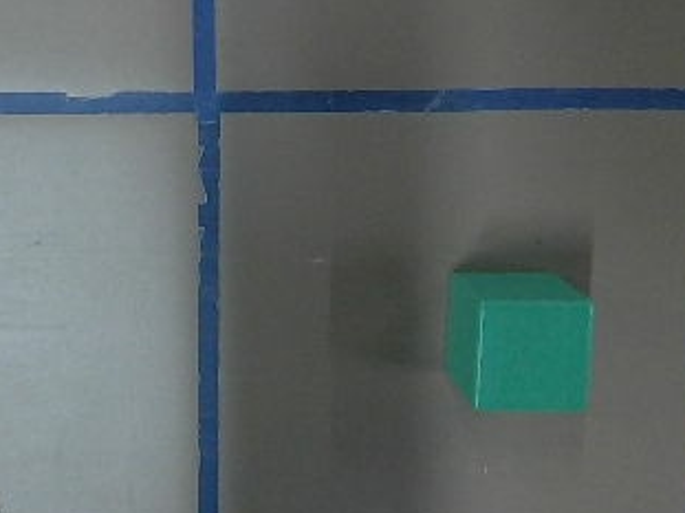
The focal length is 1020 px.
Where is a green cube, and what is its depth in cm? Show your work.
Position in the image: (520, 324)
Endpoints: (448, 341), (591, 341)
Size in the image = 591 - 448 = 143 px
Actual size ≈ 6.2 cm
Depth = focal length · actual size / size in the image = 1020 · 6.2 / 143 = 44.2 cm
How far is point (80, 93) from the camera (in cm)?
45.6
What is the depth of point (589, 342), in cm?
42.9
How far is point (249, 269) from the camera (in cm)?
47.2
